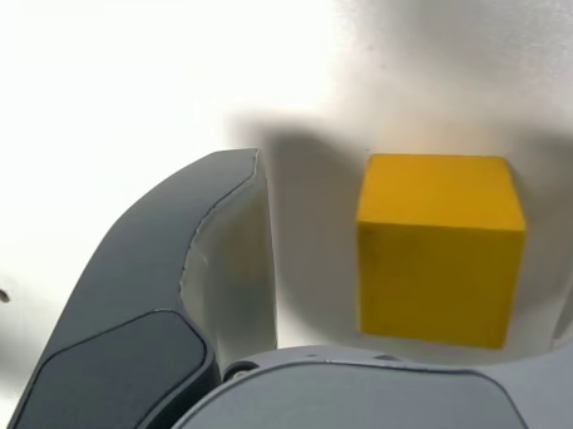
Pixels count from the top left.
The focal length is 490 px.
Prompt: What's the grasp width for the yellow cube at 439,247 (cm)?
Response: 3.8

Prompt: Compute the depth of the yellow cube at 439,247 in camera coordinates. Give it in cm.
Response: 11.7

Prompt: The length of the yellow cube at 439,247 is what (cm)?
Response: 5.4

